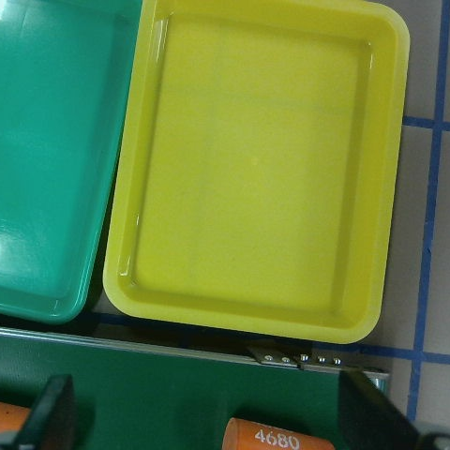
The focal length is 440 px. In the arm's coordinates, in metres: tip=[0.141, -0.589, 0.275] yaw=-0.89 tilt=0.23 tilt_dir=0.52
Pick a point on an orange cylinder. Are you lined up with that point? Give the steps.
Orange cylinder: at (245, 435)
Spot straight below the gripper: (176, 317)
Offset right in the image ≈ 0.050 m
Offset up in the image ≈ -0.087 m
Image right, in the arm's axes = (cos(yaw), sin(yaw)) = (cos(-0.89), sin(-0.89)) = (0.629, -0.777)
Image up, in the arm's axes = (-sin(yaw), cos(yaw)) = (0.777, 0.629)
Move = offset right × image right + offset up × image up = 0.050 × (0.629, -0.777) + (-0.087) × (0.777, 0.629) = (-0.036, -0.094) m
New position = tip + move = (0.141, -0.589) + (-0.036, -0.094) = (0.105, -0.683) m
Length of the move = √((-0.036)² + (-0.094)²) = 0.101 m
Lined up (within 0.02 m)? 0.101 ≥ 0.02, so no
